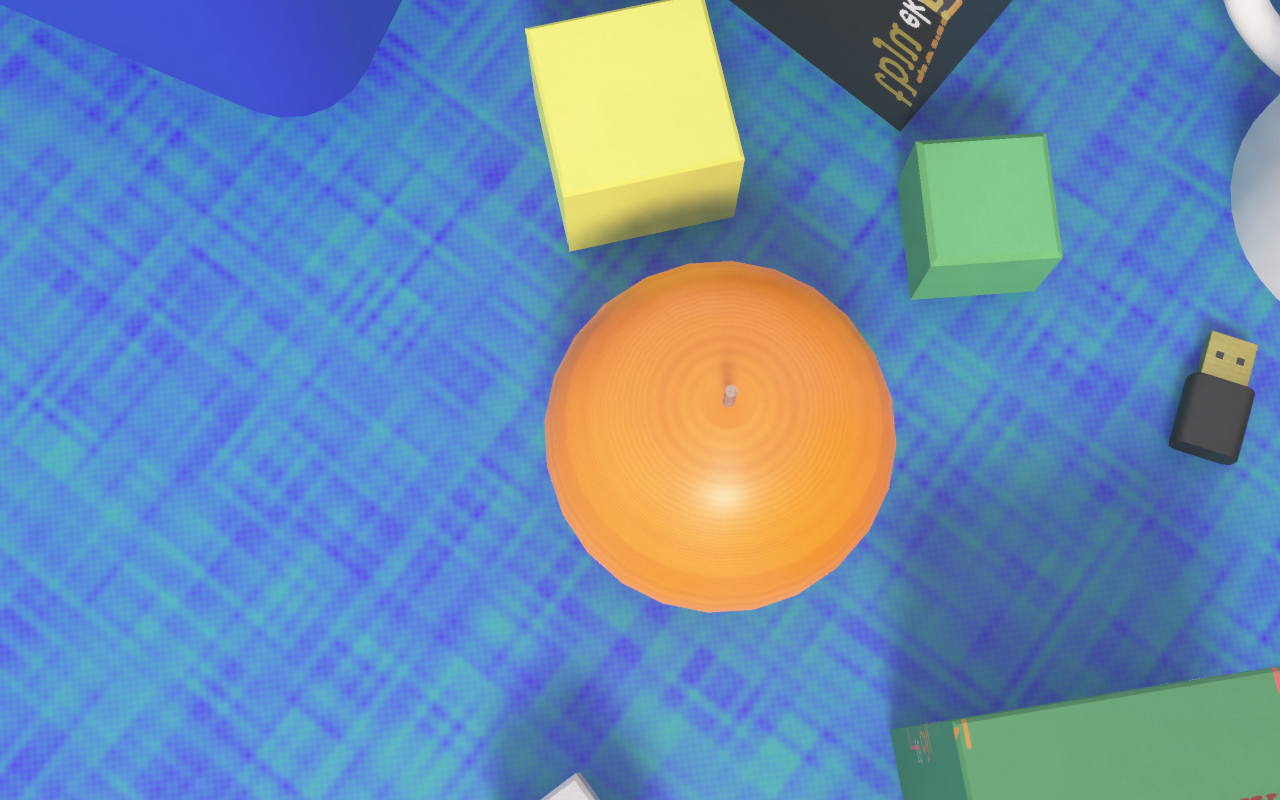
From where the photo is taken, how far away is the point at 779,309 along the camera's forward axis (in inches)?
13.85

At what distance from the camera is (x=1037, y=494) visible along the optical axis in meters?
0.411

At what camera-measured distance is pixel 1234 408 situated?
406mm

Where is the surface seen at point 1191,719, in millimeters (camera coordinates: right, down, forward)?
(106, 62, 320)

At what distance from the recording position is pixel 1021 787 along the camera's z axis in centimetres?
31.7

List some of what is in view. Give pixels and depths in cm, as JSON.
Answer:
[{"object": "USB stick", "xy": [1216, 401], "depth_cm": 40.7}]

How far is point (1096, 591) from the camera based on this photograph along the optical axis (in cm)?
40.6

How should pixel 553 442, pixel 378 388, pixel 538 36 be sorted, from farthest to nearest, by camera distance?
pixel 378 388, pixel 538 36, pixel 553 442

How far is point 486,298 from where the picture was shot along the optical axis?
42.1cm

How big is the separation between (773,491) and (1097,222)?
0.458 ft

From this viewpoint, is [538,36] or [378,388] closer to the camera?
[538,36]

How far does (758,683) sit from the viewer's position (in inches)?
15.77

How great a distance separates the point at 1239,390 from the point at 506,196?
0.189 meters

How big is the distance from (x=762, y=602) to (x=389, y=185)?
0.150 meters

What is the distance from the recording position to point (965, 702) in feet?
1.311

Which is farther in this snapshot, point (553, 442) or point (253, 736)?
point (253, 736)

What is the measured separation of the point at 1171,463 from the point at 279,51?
0.786 ft

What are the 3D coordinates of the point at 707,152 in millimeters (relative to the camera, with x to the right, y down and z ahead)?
(16, -57, 384)
